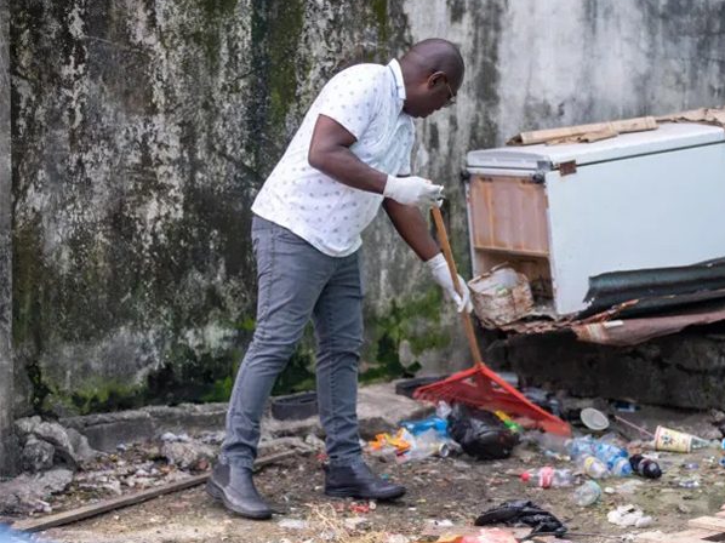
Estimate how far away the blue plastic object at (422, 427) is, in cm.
703.5
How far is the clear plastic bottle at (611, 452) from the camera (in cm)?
677.7
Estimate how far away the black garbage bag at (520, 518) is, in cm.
568.0
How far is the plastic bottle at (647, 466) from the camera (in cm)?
646.9
